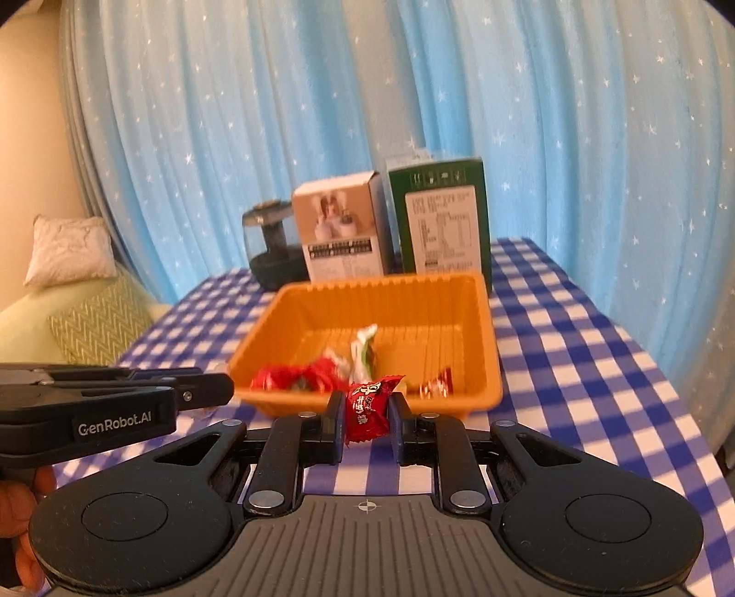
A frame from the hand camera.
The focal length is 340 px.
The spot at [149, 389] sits 4 inches from the camera.
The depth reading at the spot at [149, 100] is 34 inches.
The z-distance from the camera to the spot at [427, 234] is 18 inches.
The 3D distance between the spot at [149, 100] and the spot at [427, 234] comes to 45 inches.
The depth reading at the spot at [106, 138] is 38 inches.
